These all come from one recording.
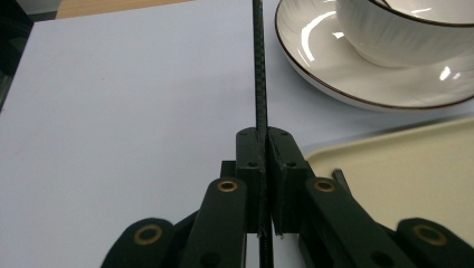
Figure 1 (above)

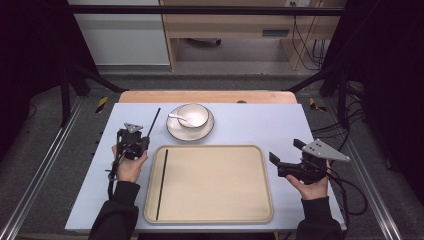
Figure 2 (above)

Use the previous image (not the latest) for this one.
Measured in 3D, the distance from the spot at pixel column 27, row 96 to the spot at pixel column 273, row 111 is twenty-two centimetres.
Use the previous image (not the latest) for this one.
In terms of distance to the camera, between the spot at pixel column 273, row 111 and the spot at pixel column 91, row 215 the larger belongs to the spot at pixel column 273, row 111.
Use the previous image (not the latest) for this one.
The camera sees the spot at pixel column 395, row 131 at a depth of nineteen centimetres.
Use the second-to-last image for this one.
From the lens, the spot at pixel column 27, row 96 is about twenty-two centimetres away.
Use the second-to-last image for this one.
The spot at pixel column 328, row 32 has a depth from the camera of twenty-four centimetres.
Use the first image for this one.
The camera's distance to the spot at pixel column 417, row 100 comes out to nineteen centimetres.
